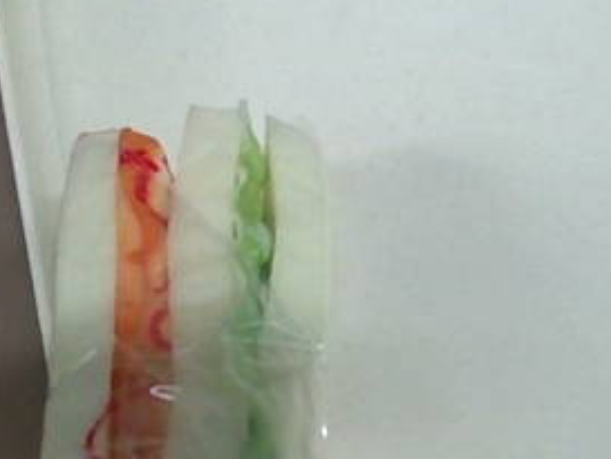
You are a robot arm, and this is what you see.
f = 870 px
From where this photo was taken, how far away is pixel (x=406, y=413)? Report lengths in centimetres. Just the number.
25.0

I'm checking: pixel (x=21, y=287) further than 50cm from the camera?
No.

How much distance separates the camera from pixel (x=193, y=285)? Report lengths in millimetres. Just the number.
159

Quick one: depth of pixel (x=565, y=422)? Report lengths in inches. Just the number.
9.9

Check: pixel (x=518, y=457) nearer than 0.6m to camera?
Yes.

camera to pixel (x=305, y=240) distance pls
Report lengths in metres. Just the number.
0.169

